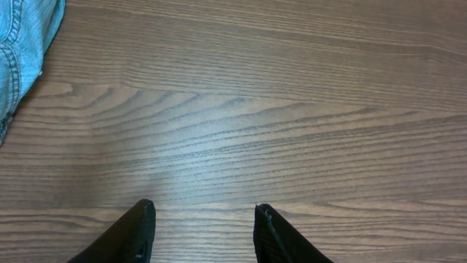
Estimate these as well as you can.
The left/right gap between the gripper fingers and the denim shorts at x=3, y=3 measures 17.6 centimetres left.
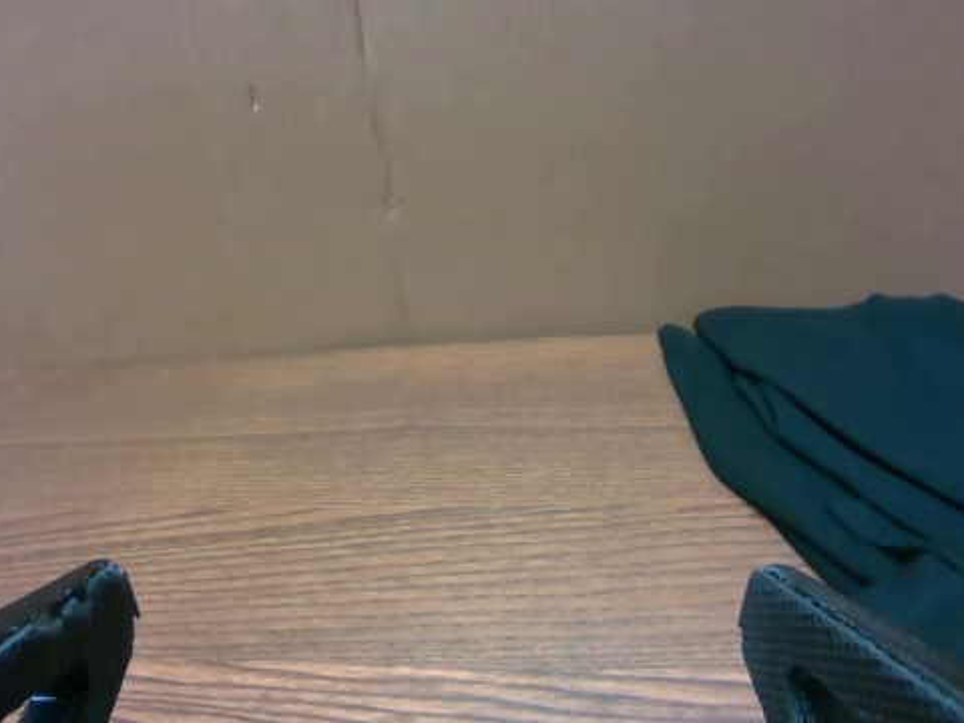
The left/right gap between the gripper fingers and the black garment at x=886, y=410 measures 28.8 centimetres right.
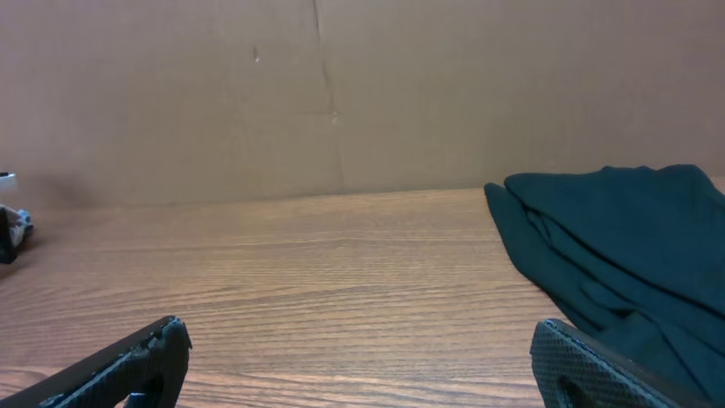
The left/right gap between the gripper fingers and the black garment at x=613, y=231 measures 28.9 centimetres right.
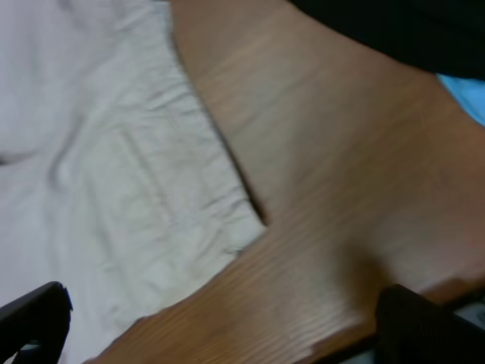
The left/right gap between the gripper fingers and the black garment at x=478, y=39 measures 24.0 centimetres right.
